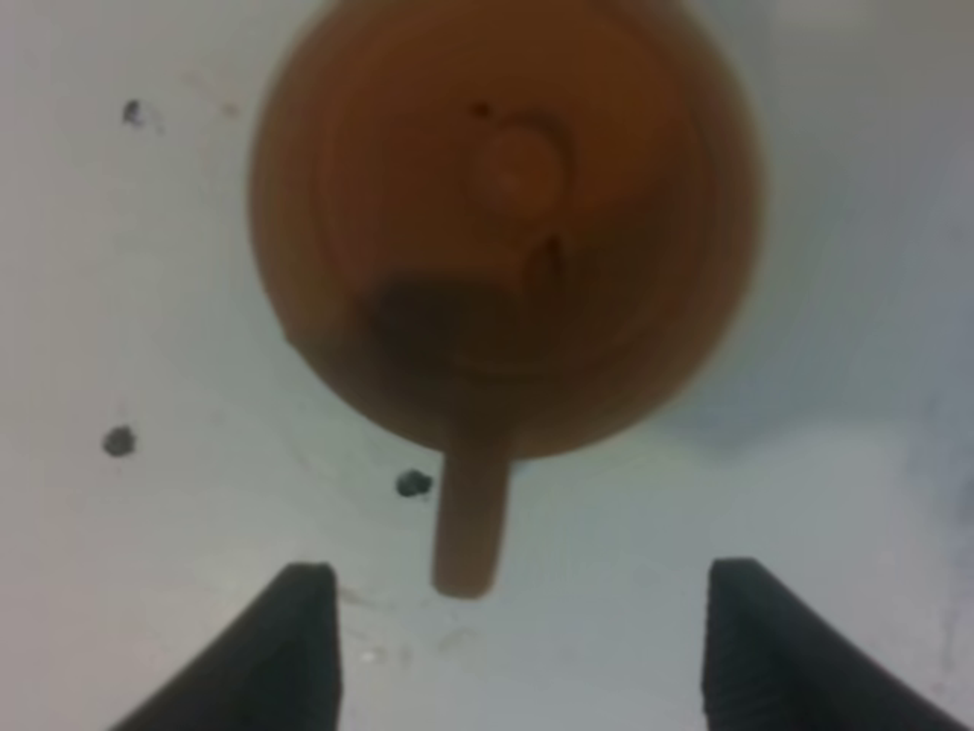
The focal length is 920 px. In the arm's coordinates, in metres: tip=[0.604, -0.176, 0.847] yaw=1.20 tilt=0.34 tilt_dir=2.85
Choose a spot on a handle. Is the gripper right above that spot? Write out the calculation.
Handle: pixel (467, 524)
Going straight down, the gripper lands at: (498, 476)
Offset right in the image: about -0.006 m
Offset up in the image: about -0.011 m
Image right, in the arm's axes = (cos(yaw), sin(yaw)) = (cos(1.20), sin(1.20)) = (0.362, 0.932)
Image up, in the arm's axes = (-sin(yaw), cos(yaw)) = (-0.932, 0.362)
Move = offset right * image right + offset up * image up = -0.006 * (0.362, 0.932) + (-0.011) * (-0.932, 0.362) = (0.008, -0.010) m
Goal = tip + move = (0.604, -0.176) + (0.008, -0.010) = (0.612, -0.186) m
Length of the move = sqrt(0.008^2 + (-0.010)^2) = 0.013 m
Lined up (within 0.02 m)? 0.013 < 0.02, so yes
